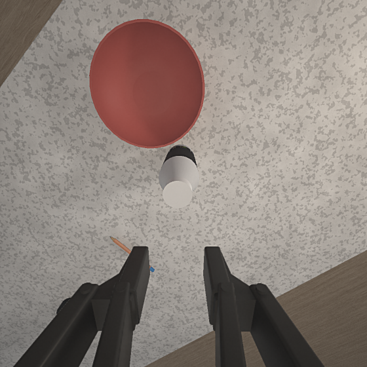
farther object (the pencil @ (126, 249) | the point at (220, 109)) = pencil @ (126, 249)
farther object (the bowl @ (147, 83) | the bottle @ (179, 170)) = bowl
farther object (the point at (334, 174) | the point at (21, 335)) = point at (21, 335)
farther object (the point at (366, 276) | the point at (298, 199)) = point at (366, 276)
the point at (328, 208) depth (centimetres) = 36.9
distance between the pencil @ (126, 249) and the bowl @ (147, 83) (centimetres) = 33.0
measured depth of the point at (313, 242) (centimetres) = 39.9
